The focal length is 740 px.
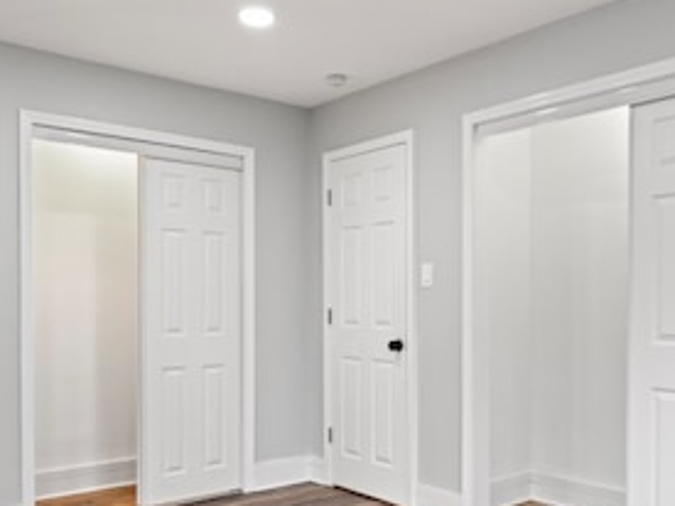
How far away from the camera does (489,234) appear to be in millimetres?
4030

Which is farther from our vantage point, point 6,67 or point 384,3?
point 6,67

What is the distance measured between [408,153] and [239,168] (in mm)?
1183

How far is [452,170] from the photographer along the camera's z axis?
4.07 m

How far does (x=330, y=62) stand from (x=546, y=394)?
7.66 ft

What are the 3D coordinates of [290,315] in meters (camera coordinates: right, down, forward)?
(-0.29, 0.44, 5.04)

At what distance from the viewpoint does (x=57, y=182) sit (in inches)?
204

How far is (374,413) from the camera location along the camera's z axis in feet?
14.8

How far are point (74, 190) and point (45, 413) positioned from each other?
151cm

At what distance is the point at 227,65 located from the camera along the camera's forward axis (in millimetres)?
4307

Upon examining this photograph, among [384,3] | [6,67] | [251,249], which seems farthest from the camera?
[251,249]

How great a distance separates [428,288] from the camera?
4181 millimetres

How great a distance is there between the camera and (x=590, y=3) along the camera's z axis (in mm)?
3329

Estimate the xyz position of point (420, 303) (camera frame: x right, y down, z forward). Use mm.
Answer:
(497, 298, 4219)

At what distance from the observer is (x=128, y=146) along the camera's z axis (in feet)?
14.7

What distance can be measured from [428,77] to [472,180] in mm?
713

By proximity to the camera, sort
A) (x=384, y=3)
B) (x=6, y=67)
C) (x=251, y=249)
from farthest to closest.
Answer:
(x=251, y=249) → (x=6, y=67) → (x=384, y=3)

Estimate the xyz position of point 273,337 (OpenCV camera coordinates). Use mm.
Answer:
(-403, 574, 4943)

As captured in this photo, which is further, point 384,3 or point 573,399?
point 573,399

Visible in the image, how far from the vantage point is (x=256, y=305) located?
16.0 feet

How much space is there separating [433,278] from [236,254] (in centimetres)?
140

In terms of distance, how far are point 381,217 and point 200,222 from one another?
115 cm

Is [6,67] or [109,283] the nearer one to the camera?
[6,67]
